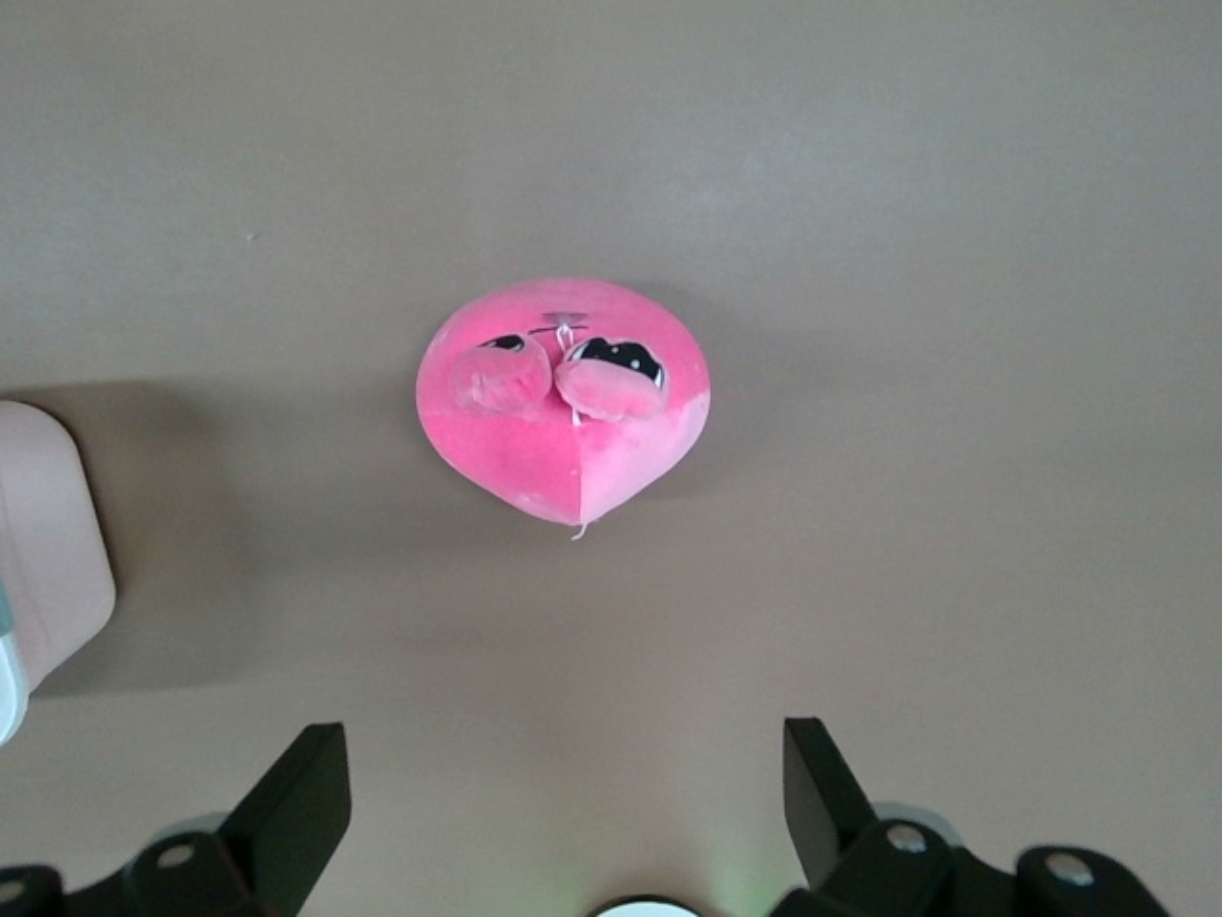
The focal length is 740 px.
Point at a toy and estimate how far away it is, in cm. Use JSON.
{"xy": [562, 390], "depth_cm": 36.9}
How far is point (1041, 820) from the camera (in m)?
0.640
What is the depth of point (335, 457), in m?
0.560
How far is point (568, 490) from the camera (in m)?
0.420
